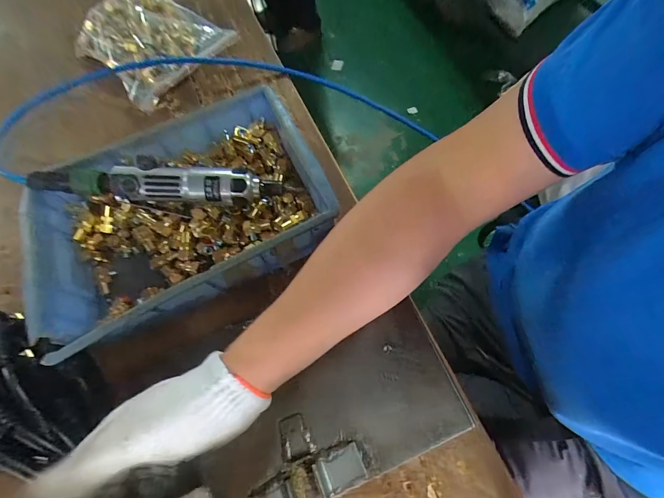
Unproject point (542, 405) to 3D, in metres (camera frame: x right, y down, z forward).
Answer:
(0.250, 0.185, 0.386)

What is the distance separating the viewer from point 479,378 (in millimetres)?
453

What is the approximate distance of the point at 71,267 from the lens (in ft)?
1.17

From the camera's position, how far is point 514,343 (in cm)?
44.1

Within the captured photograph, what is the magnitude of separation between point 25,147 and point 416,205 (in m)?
0.58

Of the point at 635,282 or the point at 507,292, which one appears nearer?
the point at 635,282

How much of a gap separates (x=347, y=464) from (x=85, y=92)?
2.040 ft

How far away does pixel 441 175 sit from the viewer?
261 mm

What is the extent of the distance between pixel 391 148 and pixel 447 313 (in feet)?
3.42

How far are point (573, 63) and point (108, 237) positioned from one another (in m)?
0.46

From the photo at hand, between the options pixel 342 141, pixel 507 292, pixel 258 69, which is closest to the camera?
pixel 507 292

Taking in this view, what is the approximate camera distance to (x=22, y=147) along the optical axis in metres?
0.49

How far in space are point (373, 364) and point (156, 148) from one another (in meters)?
0.34

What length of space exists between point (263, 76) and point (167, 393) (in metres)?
0.47

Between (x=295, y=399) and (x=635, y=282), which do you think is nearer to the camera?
(x=635, y=282)

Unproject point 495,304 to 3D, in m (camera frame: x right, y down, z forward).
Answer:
(0.233, 0.079, 0.463)

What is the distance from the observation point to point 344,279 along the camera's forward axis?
0.863ft

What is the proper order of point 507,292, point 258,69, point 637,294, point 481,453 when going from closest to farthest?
point 637,294
point 481,453
point 507,292
point 258,69

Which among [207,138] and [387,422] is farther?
[207,138]

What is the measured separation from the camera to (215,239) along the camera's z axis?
1.220ft

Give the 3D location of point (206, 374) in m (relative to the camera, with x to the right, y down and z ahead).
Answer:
(-0.094, 0.095, 0.249)

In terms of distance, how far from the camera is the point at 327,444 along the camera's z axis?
0.30m

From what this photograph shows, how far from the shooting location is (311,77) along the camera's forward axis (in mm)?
523
